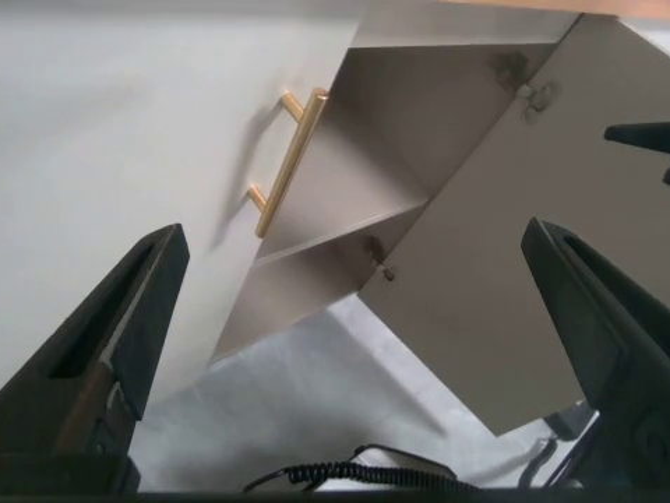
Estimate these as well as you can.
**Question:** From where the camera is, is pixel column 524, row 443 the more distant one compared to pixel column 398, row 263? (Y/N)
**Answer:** Y

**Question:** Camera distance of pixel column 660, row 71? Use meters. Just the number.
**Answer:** 0.517

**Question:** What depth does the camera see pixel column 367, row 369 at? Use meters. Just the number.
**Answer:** 1.037

